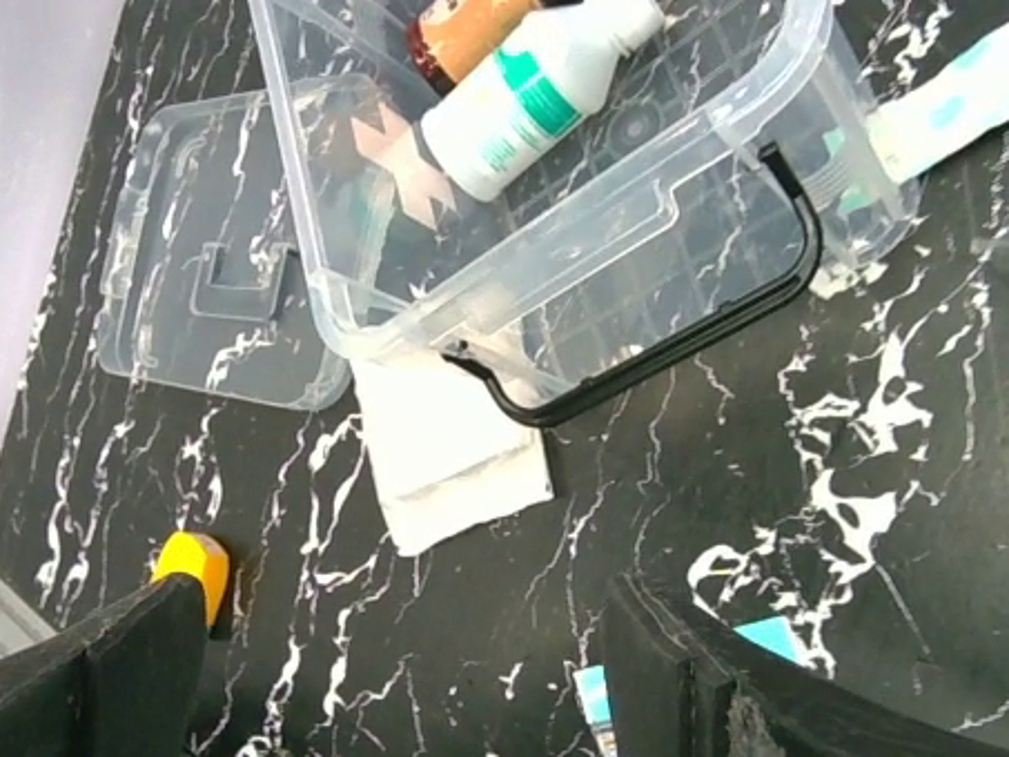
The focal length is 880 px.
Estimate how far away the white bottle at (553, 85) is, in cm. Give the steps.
Physical size ≈ 4.1 cm
Edges: (508, 39), (582, 116)
Size in the image = √((582 − 508)² + (116 − 39)²) = 107 px
Depth = focal length × physical size ÷ size in the image = 880 × 4.1 ÷ 107 = 33.7 cm
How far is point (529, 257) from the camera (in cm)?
23.0
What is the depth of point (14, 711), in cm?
8.5
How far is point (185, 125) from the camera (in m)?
0.566
